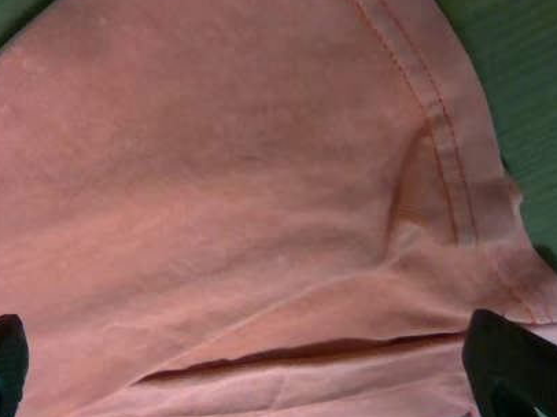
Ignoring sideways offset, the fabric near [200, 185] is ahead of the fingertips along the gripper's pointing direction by 7.8 centimeters.
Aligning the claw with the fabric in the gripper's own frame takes 1.5 centimeters to the left and 0.3 centimeters up.
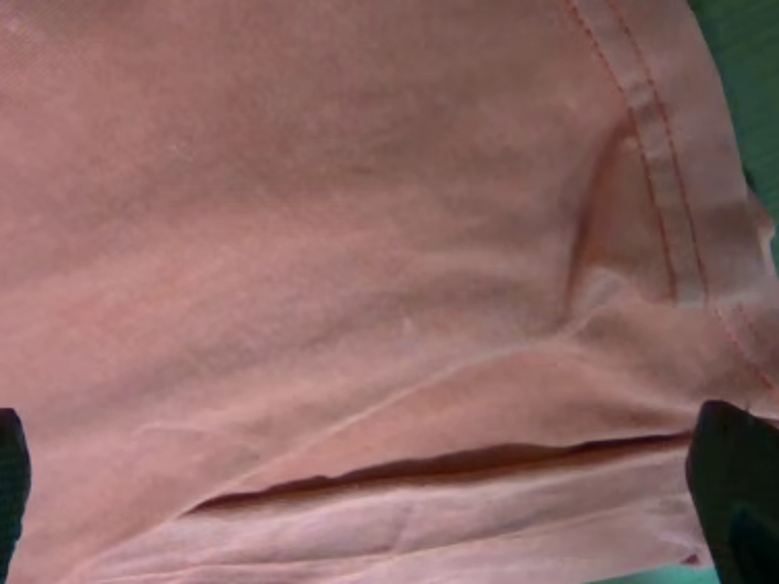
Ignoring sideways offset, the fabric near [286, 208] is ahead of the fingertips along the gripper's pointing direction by 7.7 centimeters.
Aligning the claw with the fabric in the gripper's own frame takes 1.6 centimeters to the left and 0.5 centimeters up.
